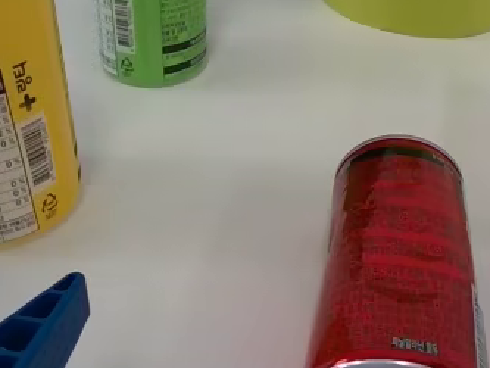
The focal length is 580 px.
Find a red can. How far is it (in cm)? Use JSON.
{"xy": [398, 355], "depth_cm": 14.3}
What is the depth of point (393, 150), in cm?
21.5
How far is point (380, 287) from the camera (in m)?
0.163
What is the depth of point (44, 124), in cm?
21.0
